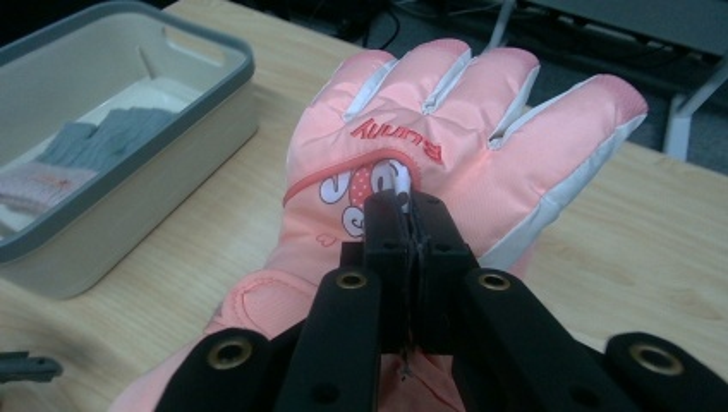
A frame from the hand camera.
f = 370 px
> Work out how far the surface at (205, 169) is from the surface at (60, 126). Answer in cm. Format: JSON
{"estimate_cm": 17.9}
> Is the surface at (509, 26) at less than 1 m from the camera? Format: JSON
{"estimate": false}
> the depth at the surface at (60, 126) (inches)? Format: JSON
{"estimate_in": 15.3}
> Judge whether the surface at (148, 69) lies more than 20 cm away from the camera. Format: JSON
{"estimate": true}
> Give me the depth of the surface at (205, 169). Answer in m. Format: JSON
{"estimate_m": 0.351}
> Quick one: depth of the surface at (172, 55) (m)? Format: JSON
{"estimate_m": 0.412}
